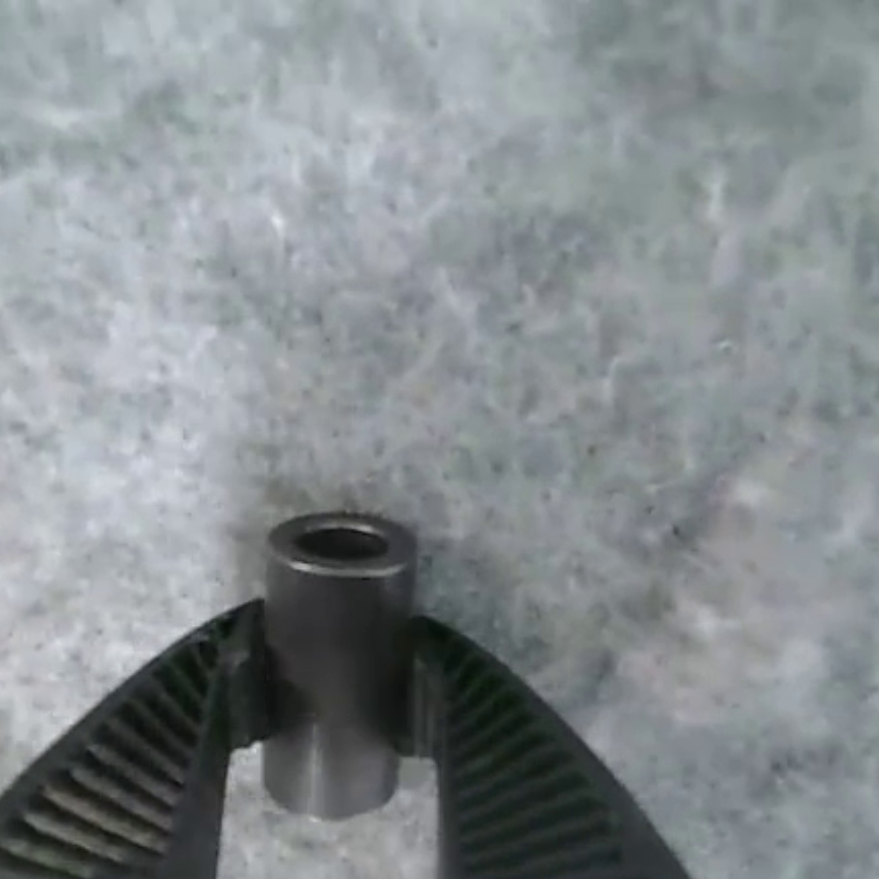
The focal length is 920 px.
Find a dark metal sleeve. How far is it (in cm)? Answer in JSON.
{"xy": [342, 570], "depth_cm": 10.5}
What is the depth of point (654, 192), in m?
0.104
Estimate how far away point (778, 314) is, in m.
0.108
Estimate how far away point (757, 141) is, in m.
0.102
